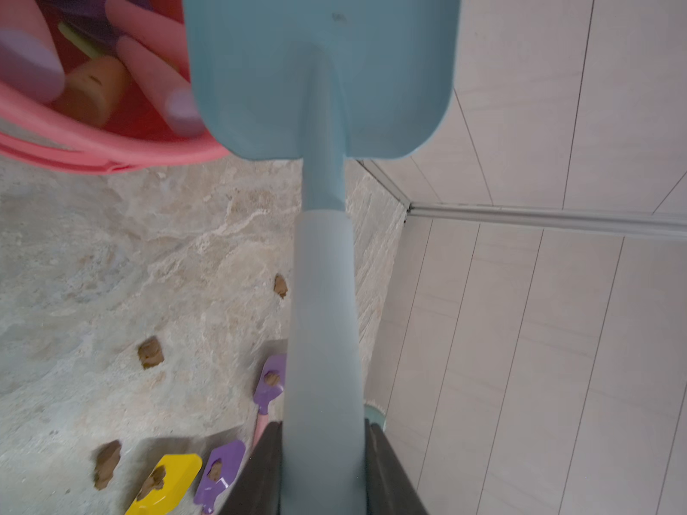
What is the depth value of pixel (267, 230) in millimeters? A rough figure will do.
416 mm

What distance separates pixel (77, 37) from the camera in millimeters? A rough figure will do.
201 mm

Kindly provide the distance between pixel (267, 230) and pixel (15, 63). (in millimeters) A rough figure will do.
308 mm

